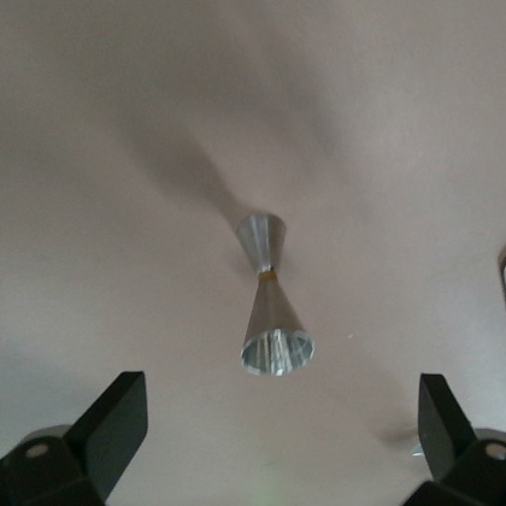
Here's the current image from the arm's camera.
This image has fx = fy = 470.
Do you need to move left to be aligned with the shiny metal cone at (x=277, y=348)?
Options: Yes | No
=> Yes
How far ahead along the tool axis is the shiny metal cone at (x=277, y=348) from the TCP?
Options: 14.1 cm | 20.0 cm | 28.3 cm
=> 14.1 cm
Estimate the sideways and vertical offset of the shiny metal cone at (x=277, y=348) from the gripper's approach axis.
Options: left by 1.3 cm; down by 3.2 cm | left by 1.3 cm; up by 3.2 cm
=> left by 1.3 cm; down by 3.2 cm
